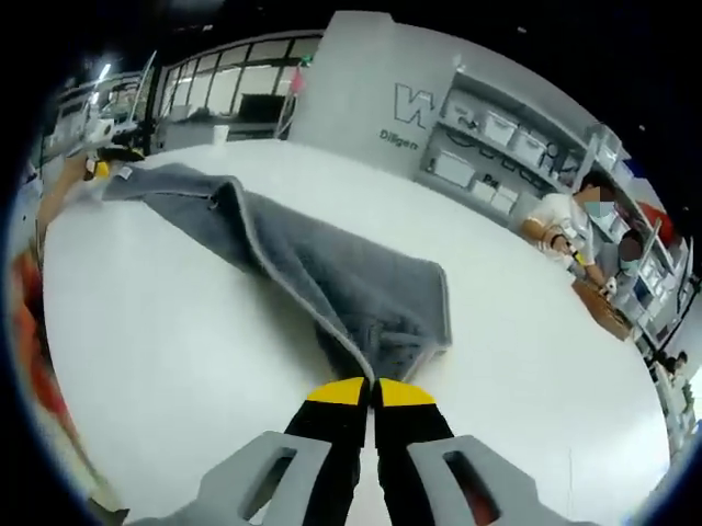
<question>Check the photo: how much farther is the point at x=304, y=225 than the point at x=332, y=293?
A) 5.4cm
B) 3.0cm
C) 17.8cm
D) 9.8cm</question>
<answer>D)</answer>
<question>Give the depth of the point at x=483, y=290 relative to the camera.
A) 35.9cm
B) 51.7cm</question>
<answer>A)</answer>
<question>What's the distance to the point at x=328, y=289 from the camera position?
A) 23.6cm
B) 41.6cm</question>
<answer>A)</answer>
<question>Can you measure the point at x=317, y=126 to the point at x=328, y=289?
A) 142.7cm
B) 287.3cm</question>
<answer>B)</answer>
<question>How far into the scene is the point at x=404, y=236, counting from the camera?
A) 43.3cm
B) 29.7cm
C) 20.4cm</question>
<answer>A)</answer>
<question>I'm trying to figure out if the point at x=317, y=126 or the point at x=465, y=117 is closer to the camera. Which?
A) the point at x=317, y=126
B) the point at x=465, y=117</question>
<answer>B)</answer>
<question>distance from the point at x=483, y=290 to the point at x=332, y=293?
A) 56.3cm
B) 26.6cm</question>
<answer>B)</answer>
